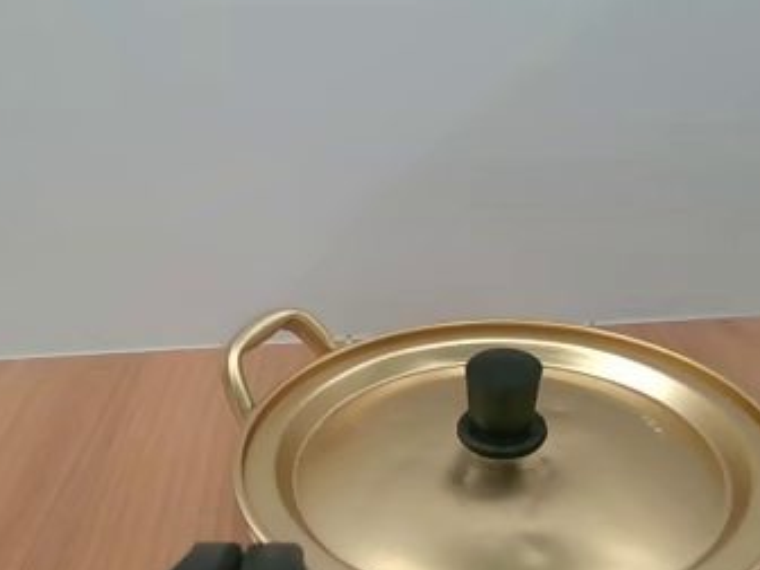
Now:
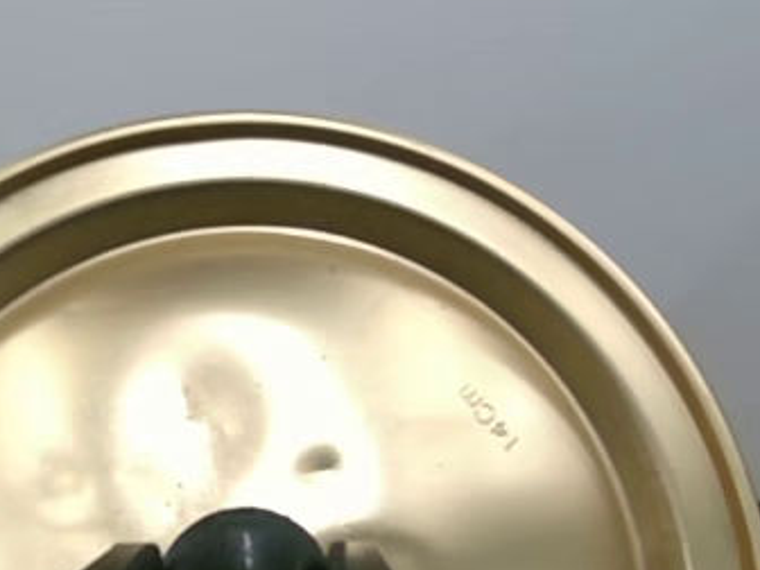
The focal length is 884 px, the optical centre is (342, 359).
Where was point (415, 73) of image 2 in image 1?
out of view
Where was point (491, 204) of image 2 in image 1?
moved
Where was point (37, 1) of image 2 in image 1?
out of view
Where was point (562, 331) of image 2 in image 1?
moved
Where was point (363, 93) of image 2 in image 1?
out of view
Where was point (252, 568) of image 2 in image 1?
moved
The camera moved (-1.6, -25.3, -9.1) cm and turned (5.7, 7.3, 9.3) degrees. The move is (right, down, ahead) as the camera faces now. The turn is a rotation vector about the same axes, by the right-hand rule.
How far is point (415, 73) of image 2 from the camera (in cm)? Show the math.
Match in image 1: out of view, so can't triangulate
Depth by eye ≈ 42.1 cm
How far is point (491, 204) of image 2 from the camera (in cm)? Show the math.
Match in image 1: it moved, so can't triangulate
Depth by eye ≈ 15.7 cm
